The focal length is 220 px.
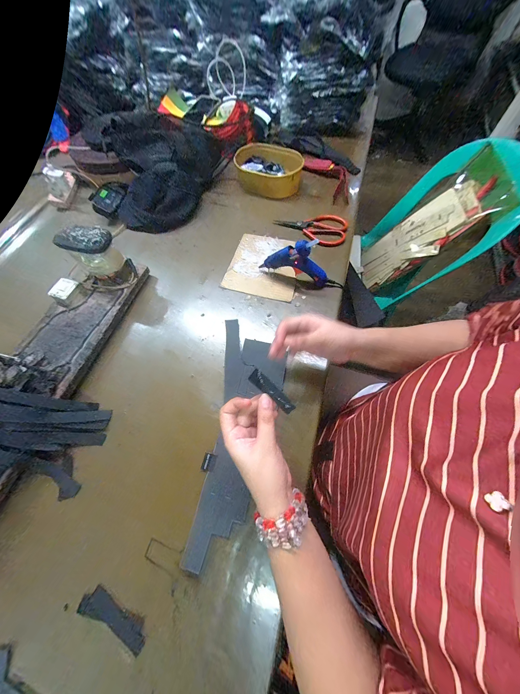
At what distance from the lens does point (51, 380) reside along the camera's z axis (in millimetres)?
366

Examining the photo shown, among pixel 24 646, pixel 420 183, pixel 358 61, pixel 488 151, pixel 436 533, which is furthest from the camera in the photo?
pixel 420 183

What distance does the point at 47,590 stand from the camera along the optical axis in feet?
0.943

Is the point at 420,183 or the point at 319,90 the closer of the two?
the point at 319,90

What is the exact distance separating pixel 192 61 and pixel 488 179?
34.64 inches

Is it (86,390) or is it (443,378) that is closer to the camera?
(443,378)

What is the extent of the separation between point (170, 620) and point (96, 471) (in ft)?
0.716

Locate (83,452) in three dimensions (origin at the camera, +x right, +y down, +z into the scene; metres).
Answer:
(-0.283, 0.169, 0.355)

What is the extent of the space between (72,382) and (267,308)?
374 mm

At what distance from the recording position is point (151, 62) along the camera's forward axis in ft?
2.199

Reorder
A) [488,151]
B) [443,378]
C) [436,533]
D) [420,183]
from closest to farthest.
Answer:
[436,533] < [443,378] < [488,151] < [420,183]

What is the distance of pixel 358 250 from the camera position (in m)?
0.851

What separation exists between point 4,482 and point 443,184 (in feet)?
4.378

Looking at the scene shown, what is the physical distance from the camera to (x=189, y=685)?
254 millimetres

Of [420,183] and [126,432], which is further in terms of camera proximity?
[420,183]

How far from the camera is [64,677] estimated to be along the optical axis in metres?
0.254

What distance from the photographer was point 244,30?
0.563m

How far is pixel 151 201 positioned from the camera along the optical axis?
537 millimetres

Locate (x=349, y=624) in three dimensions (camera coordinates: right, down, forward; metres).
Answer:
(0.087, 0.269, 0.215)

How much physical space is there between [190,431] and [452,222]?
0.841 m

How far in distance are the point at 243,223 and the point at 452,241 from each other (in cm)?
58.4

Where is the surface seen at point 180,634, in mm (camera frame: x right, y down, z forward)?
(-95, 345, 266)

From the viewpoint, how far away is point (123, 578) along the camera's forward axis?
29.2cm
